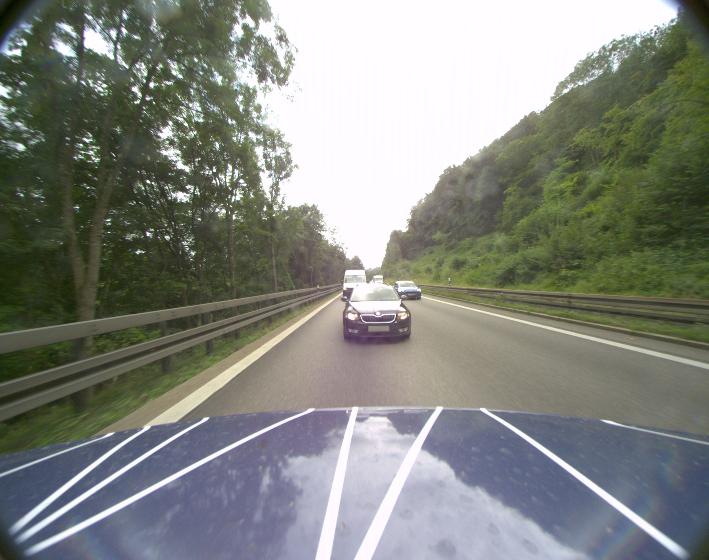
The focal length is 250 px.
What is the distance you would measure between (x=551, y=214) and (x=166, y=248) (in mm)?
32983

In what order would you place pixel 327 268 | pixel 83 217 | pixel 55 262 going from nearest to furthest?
pixel 55 262
pixel 83 217
pixel 327 268

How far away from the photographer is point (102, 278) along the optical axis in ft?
29.9

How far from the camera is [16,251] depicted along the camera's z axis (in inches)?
271

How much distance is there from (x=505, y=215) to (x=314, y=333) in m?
86.3

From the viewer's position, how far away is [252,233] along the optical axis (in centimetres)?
1836

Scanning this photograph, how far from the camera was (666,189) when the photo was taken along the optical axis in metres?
9.24

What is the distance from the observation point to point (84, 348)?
301 cm

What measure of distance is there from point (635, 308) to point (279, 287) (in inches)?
899

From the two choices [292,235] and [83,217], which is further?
[292,235]

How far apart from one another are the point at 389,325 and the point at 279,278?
1922 cm

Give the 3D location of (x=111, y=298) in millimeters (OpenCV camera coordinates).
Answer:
(-9684, 612, 9869)

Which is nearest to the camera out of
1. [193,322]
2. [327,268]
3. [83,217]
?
[193,322]

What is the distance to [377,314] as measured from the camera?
7170 millimetres

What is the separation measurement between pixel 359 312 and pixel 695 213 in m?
12.0

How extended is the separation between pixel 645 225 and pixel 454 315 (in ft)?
27.4

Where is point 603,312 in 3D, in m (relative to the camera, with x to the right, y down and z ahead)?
(7.13, 0.86, 7.16)

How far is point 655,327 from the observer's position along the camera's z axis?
5.85 metres

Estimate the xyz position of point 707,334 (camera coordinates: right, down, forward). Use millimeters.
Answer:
(7045, 1023, 4993)

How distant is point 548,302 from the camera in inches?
378

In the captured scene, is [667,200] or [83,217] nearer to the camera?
[83,217]

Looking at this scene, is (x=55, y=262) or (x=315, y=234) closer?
(x=55, y=262)

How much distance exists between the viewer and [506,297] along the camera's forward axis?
39.3 ft
